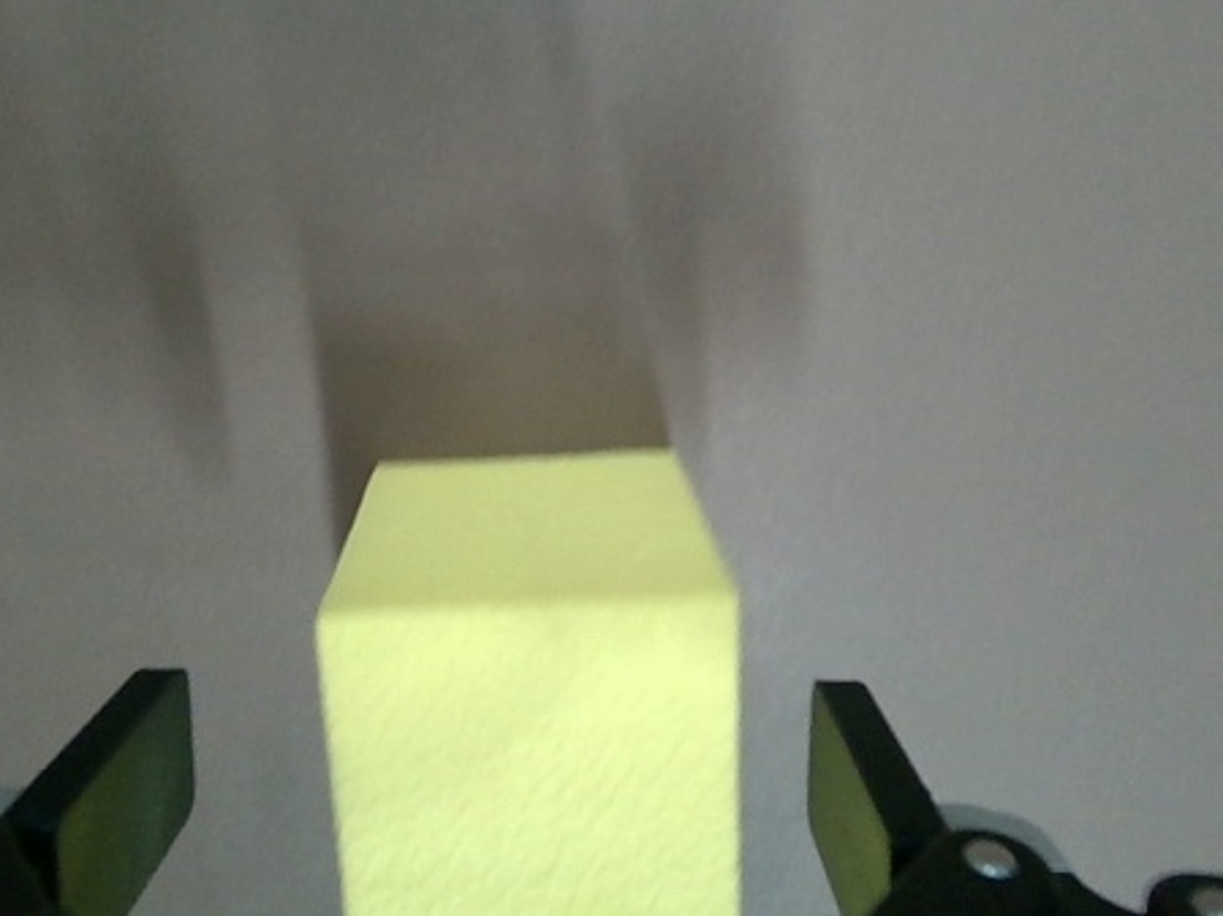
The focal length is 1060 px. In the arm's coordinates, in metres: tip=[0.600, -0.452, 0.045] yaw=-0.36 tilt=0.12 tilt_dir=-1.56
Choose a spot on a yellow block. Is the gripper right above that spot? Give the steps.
Yellow block: at (534, 621)
Going straight down, the gripper lands at: (502, 733)
Gap right in the image: about 0.005 m
Gap up in the image: about 0.026 m
Image right, in the arm's axes = (cos(yaw), sin(yaw)) = (cos(-0.36), sin(-0.36)) = (0.936, -0.352)
Image up, in the arm's axes = (-sin(yaw), cos(yaw)) = (0.352, 0.936)
Move = gap right * image right + gap up * image up = 0.005 * (0.936, -0.352) + 0.026 * (0.352, 0.936) = (0.014, 0.023) m
New position = tip + move = (0.600, -0.452) + (0.014, 0.023) = (0.614, -0.429) m
Length of the move = sqrt(0.014^2 + 0.023^2) = 0.027 m
Lined up (within 0.02 m)? 0.027 >= 0.02, so no
